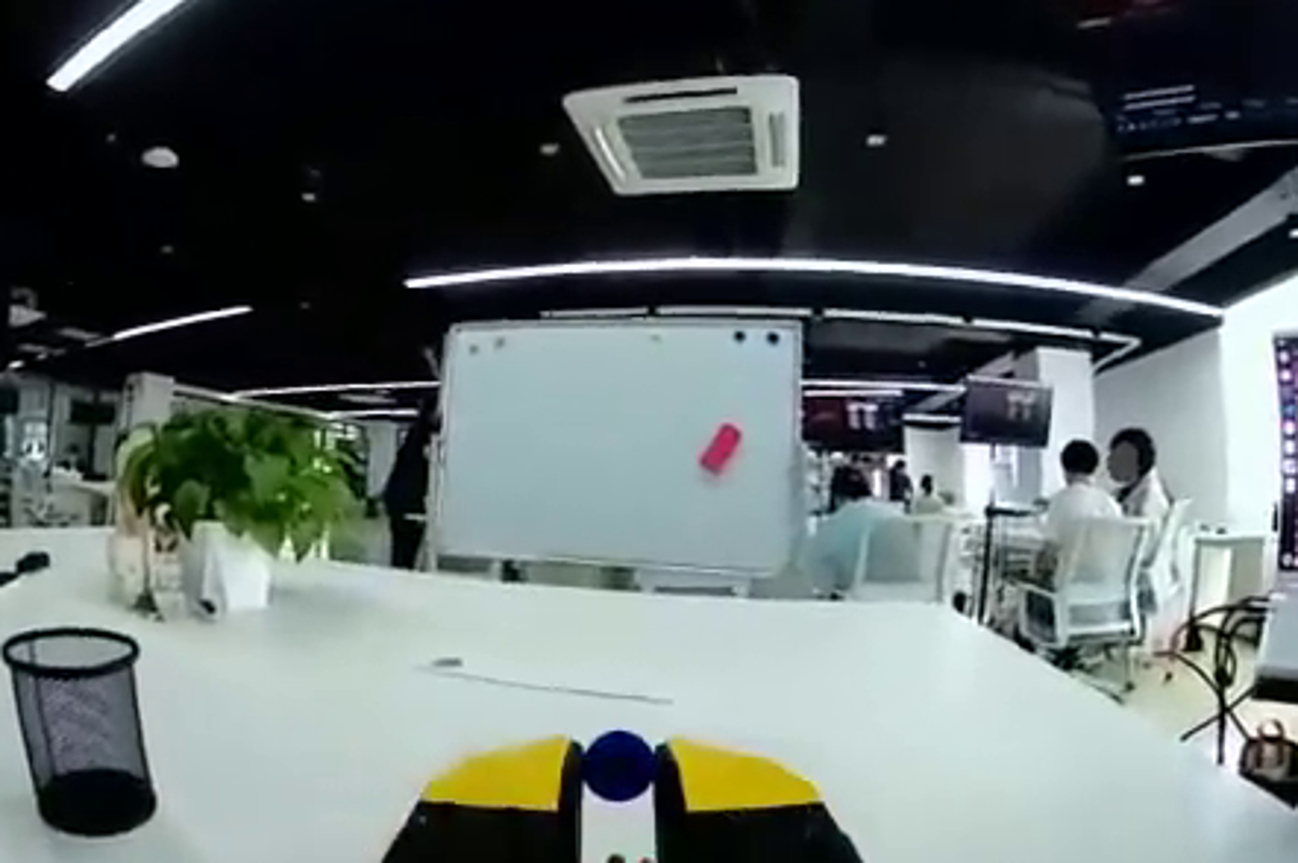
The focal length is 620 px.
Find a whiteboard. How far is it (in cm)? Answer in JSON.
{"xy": [579, 424], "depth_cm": 150.8}
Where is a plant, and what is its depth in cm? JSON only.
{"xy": [251, 468], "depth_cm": 72.9}
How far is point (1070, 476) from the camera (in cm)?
236.3
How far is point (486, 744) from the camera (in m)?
0.437
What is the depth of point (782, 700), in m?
0.549
